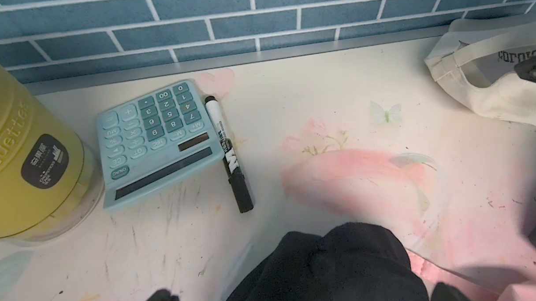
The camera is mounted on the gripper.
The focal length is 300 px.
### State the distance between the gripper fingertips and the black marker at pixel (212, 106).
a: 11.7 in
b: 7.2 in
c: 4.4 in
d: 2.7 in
a

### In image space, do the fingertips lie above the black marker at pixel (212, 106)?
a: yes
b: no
b

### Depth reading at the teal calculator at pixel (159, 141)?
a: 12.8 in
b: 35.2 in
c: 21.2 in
a

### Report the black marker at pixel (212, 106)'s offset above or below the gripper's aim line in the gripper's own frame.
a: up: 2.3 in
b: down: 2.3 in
b

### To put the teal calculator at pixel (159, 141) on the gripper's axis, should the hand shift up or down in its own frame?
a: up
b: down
b

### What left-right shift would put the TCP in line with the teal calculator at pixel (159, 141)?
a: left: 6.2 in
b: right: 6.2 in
a

